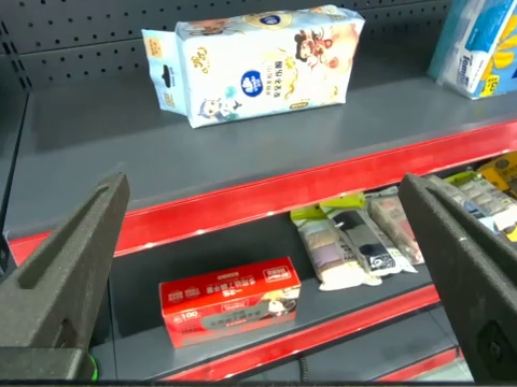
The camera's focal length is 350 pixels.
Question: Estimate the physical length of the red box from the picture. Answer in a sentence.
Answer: At full length, the red box measures close to 23.2 centimetres.

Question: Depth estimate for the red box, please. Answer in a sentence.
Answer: The red box appears at a camera distance of 57.4 centimetres.

